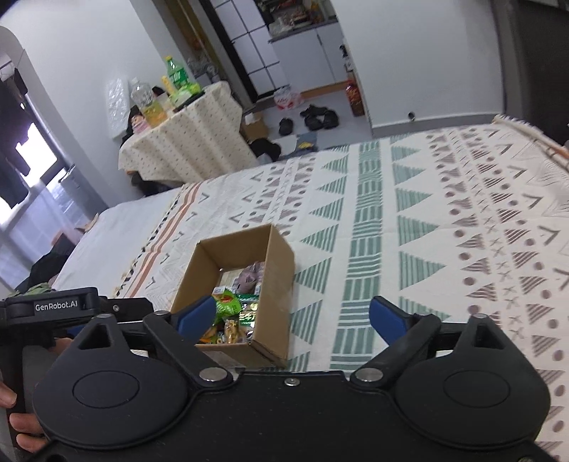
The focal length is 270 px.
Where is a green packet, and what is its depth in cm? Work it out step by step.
Location: (228, 305)
Opposite edges: (226, 287), (228, 317)
Apparent size = √((228 - 226)² + (317 - 287)²) = 30 px
Actual size ≈ 4.3 cm
Distance = focal length · actual size / apparent size = 270 · 4.3 / 30 = 38.7 cm
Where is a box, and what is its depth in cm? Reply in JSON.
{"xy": [228, 252], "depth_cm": 45.4}
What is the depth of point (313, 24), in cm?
199.1
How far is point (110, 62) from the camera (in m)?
1.268
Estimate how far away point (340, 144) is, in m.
1.633
